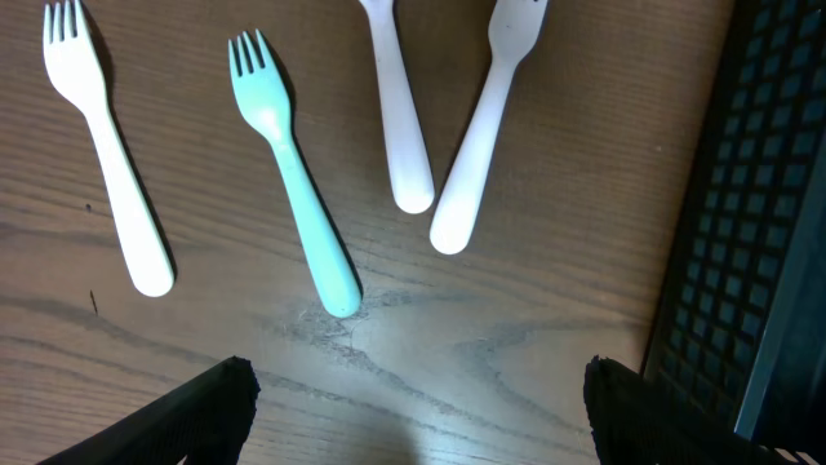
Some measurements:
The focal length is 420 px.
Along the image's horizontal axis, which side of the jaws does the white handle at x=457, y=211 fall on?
Right
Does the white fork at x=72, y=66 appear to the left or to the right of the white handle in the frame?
Left
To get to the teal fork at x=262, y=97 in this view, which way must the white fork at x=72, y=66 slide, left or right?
Right
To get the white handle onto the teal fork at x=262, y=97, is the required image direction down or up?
Up
